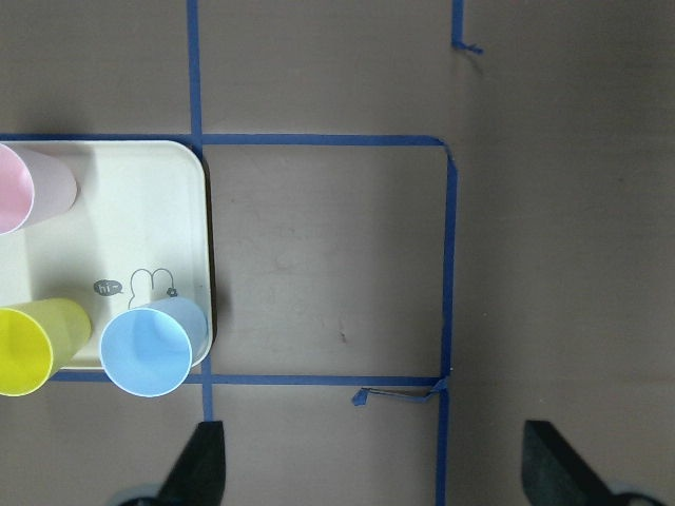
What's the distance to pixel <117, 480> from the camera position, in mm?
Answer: 513 mm.
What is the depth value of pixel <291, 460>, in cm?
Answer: 50.8 cm.
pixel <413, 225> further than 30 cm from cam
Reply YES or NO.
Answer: YES.
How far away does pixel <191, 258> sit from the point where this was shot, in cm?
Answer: 47.6 cm.
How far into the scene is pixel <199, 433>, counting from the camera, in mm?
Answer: 135 mm.
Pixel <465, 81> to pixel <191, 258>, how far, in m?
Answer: 0.308 m.
